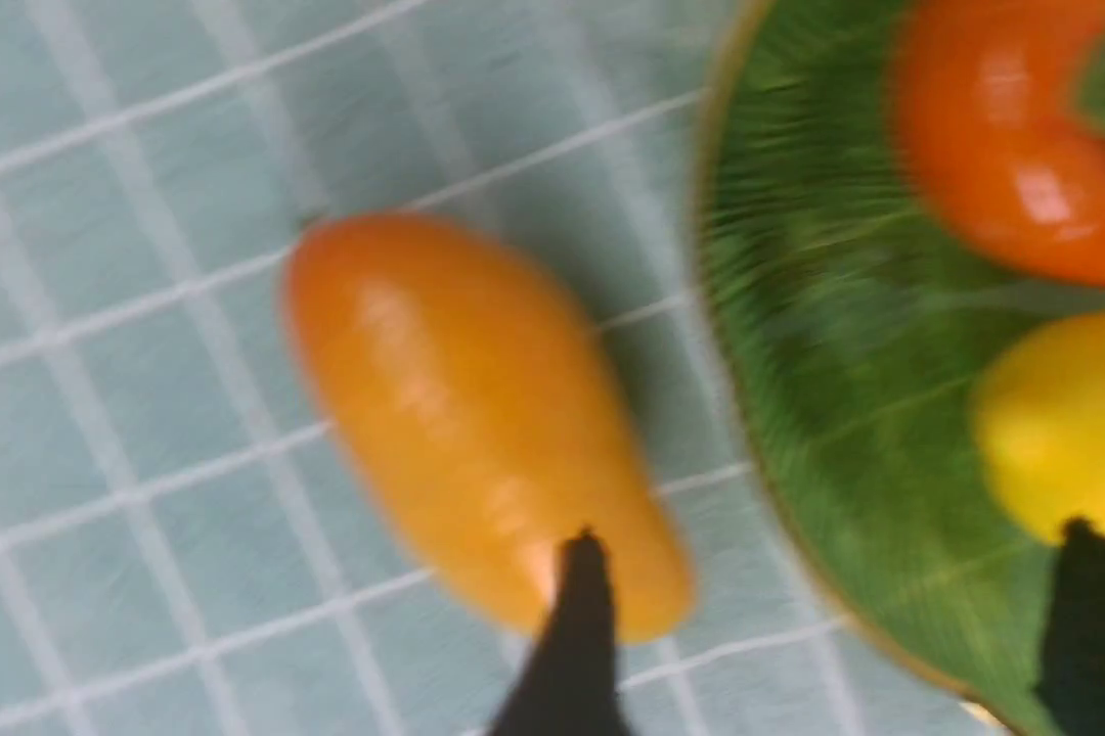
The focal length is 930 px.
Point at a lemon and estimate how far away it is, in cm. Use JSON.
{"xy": [1039, 400], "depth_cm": 20.7}
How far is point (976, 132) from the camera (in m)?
0.209
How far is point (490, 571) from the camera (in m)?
0.223
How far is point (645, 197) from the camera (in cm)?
25.7
